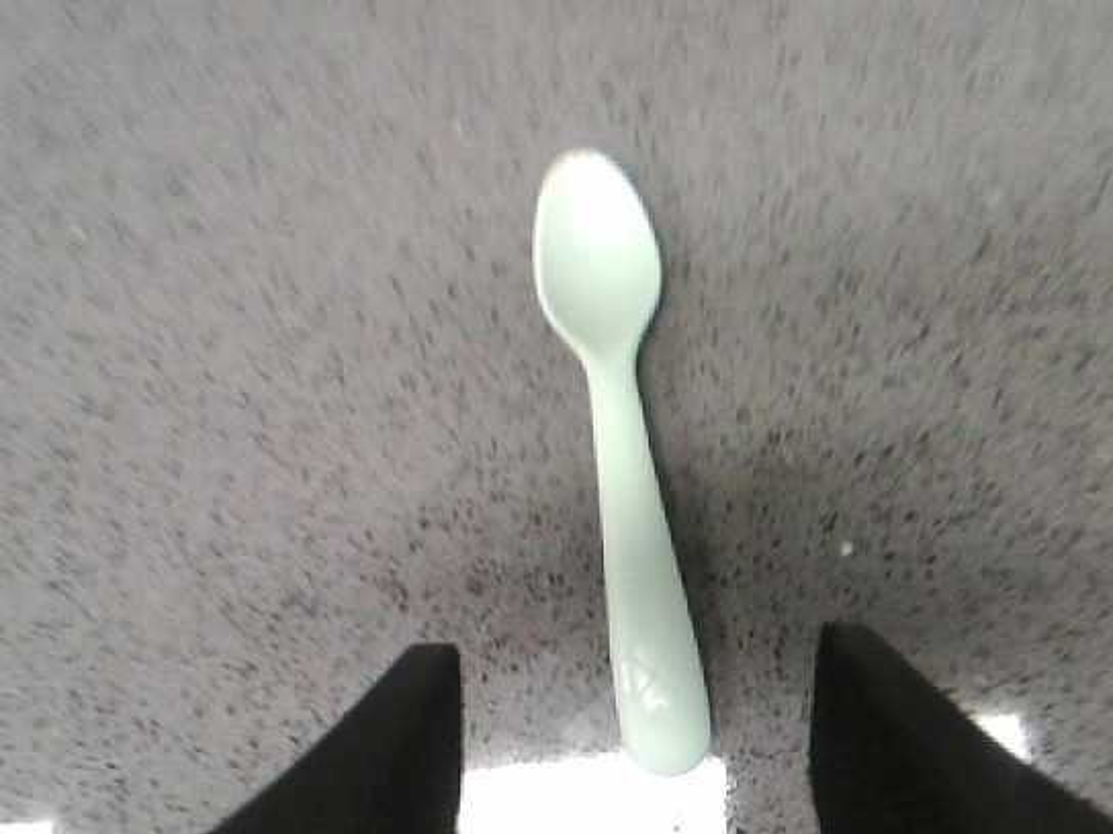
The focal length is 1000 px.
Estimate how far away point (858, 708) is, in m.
0.100
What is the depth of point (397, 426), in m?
0.273
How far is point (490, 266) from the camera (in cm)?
27.5
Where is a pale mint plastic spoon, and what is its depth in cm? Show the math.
Pixel: (594, 236)
Edge pixels: (584, 149), (651, 769)
Size in the image = √((651 − 584)² + (769 − 149)²) = 624 px
Actual size ≈ 15.8 cm
Distance = focal length × actual size ÷ size in the image = 1000 × 15.8 ÷ 624 = 25.3 cm
